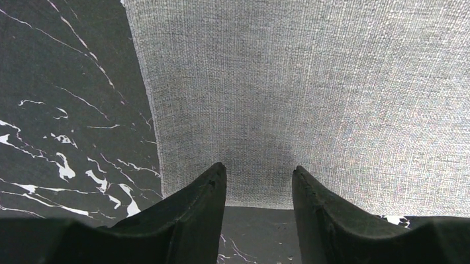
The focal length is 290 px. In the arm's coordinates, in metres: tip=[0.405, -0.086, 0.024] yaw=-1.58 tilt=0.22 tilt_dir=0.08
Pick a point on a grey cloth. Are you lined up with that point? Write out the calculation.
Grey cloth: at (363, 77)
Where the gripper would land: (257, 162)
Offset right in the image: about 0.045 m
Offset up in the image: about 0.050 m
Image right, in the arm's axes = (cos(yaw), sin(yaw)) = (cos(-1.58), sin(-1.58)) = (-0.009, -1.000)
Image up, in the arm's axes = (-sin(yaw), cos(yaw)) = (1.000, -0.009)
Move = offset right * image right + offset up * image up = 0.045 * (-0.009, -1.000) + 0.050 * (1.000, -0.009) = (0.050, -0.045) m
Target = tip + move = (0.405, -0.086) + (0.050, -0.045) = (0.455, -0.131) m
Distance to move = sqrt(0.050^2 + (-0.045)^2) = 0.067 m
Lined up (within 0.02 m)? 0.067 >= 0.02, so no
